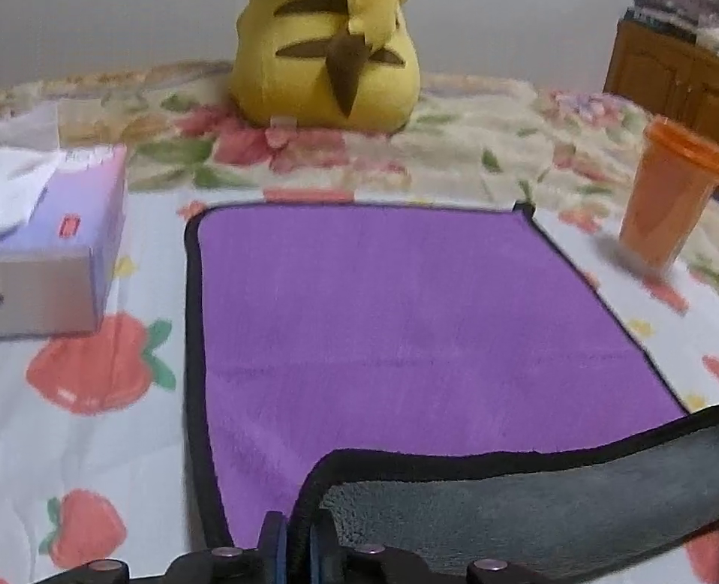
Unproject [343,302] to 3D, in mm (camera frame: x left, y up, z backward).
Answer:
(10, -6, -335)

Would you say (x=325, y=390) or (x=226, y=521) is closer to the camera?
(x=226, y=521)

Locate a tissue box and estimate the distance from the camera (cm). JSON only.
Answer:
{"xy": [34, 251], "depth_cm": 24.7}

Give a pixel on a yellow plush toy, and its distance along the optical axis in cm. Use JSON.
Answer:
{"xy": [335, 2], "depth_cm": 59.1}

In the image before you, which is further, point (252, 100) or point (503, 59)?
point (503, 59)

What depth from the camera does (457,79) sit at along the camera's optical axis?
95.8 centimetres

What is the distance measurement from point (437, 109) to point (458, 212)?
0.408 m

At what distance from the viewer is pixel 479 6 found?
1.603 metres

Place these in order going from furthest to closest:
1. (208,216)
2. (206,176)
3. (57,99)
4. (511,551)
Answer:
(57,99) > (206,176) > (208,216) > (511,551)

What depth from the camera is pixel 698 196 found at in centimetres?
40.9

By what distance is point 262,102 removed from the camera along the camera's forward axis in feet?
2.083

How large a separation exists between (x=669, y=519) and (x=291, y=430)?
18.0 cm

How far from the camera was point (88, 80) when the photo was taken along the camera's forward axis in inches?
30.73

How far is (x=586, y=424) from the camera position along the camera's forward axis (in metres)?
0.283

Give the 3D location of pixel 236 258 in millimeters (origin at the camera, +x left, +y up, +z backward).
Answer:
(79, 23, -357)

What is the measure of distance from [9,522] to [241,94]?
59.6cm

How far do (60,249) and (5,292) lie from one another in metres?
0.041

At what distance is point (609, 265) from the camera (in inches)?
18.23

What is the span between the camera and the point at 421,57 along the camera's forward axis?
167.5 centimetres

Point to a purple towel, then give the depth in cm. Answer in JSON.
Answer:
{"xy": [393, 311], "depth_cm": 33.5}
